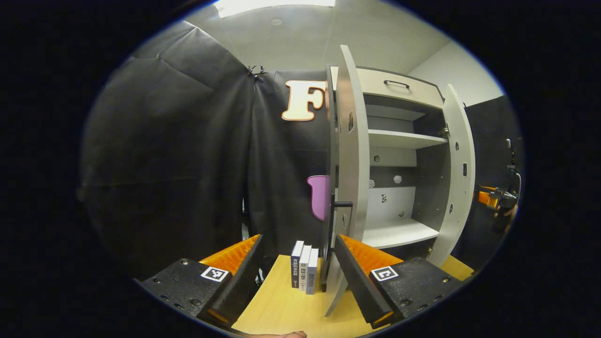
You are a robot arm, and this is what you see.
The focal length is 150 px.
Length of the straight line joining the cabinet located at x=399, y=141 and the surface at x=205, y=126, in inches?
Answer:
~29.0 in
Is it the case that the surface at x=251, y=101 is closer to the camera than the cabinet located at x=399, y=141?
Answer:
no
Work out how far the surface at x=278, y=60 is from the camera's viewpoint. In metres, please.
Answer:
Its depth is about 0.817 m.
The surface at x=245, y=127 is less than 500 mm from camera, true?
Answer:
no
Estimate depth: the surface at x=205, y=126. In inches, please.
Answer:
16.9 in, roughly.
